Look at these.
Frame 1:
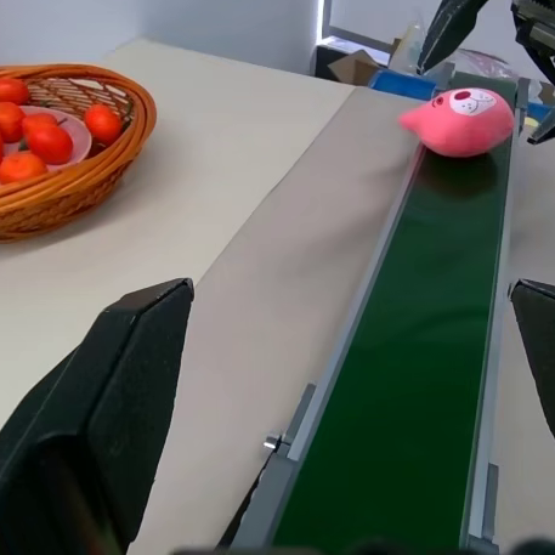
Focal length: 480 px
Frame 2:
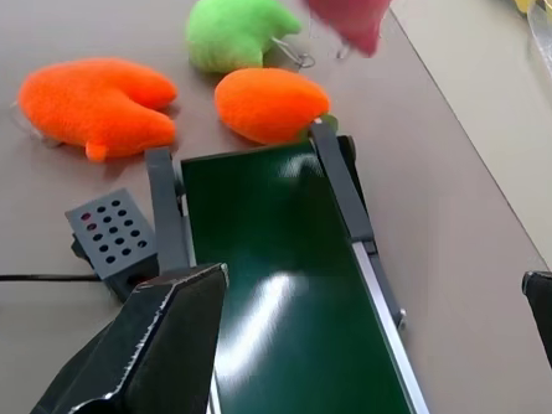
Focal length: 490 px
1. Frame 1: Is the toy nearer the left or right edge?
Right
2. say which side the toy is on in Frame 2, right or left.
Left
